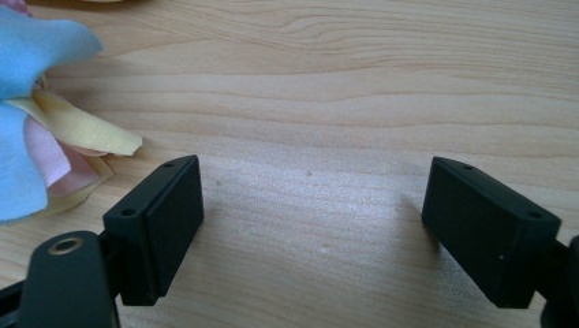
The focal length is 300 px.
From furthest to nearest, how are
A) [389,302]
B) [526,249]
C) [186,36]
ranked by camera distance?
[186,36], [389,302], [526,249]

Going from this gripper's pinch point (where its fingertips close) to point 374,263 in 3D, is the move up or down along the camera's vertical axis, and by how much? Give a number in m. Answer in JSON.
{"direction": "down", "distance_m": 0.023}

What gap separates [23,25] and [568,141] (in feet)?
0.63

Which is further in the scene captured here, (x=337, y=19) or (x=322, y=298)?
(x=337, y=19)

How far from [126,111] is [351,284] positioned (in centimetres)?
10.8

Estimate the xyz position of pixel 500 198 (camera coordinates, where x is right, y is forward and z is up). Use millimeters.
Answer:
(48, 67, -8)

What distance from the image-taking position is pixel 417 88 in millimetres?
125

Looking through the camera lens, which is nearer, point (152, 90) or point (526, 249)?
point (526, 249)

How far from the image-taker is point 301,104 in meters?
0.12

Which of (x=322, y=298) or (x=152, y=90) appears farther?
(x=152, y=90)

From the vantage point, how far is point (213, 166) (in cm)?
10.9

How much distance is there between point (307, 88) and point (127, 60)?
8.3 cm

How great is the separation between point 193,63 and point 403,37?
0.10 meters

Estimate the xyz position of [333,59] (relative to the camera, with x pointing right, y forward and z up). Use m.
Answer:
(0.020, 0.133, 0.047)

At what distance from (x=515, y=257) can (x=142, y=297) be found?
0.08 metres

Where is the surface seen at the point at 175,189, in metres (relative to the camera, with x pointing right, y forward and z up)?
(-0.027, 0.071, -0.006)

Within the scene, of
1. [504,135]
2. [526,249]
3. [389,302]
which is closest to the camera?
[526,249]

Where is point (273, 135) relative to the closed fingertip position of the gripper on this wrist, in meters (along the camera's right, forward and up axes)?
(-0.015, 0.002, 0.019)

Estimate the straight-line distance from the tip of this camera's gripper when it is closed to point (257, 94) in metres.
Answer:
0.04

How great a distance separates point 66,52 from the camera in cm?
9.6

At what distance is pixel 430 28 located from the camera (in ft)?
0.47

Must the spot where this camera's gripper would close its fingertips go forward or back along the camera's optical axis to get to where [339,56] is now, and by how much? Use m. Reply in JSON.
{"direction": "forward", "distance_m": 0.021}

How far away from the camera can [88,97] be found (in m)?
0.12

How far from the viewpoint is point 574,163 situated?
0.355 feet

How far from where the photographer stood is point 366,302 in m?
0.09

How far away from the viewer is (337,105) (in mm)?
121
